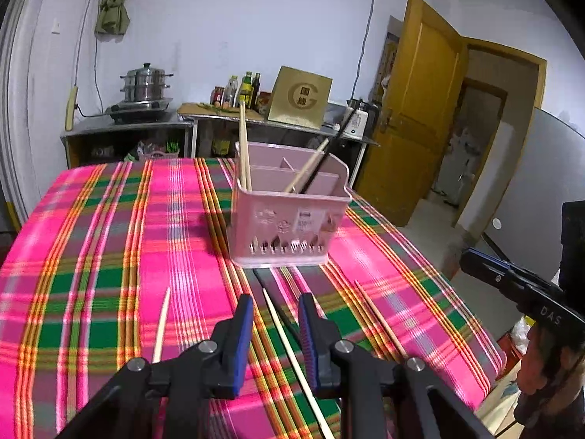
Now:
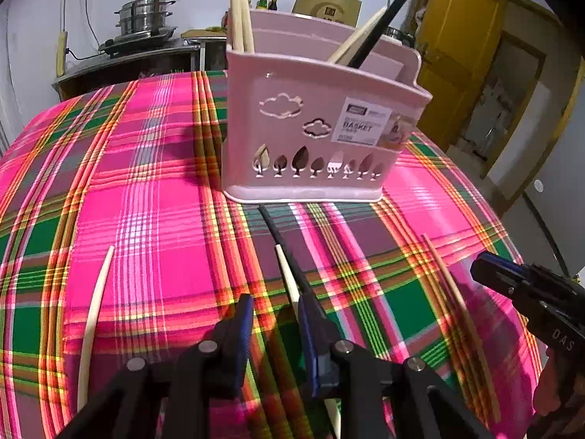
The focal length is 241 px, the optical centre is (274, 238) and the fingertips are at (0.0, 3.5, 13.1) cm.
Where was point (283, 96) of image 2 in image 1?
[265, 211]
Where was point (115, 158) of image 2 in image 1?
[155, 232]
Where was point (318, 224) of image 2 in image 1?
[287, 280]
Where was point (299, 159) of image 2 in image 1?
[275, 242]
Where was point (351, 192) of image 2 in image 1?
[306, 259]
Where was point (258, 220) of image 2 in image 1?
[253, 278]
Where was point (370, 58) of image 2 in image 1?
[317, 177]
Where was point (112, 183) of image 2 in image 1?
[158, 249]
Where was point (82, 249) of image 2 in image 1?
[147, 288]
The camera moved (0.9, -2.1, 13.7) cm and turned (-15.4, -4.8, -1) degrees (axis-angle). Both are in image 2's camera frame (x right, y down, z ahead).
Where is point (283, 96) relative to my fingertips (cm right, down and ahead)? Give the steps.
Match in image 1: (265, 211)
Lens distortion: too large to triangulate
Depth ≈ 12.0 cm
Right of the camera ≈ 0.5 cm
Down from the camera ≈ -8.1 cm
Offset = (right, down, depth) - fingertips = (0.5, -8.1, 12.0) - (0.0, 3.5, 13.1) = (0.5, -11.6, -1.1) cm
Between the fingers? no
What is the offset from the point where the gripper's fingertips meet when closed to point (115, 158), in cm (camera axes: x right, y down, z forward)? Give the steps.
Match in image 1: (155, 232)
Lens distortion: too large to triangulate
Depth ≈ 19.4 cm
Right of the camera ≈ -16.0 cm
Down from the camera ≈ -8.0 cm
Offset = (right, down, depth) - fingertips = (-16.0, -8.0, 19.4) - (0.0, 3.5, 13.1) = (-16.0, -11.5, 6.3) cm
Between the fingers? no
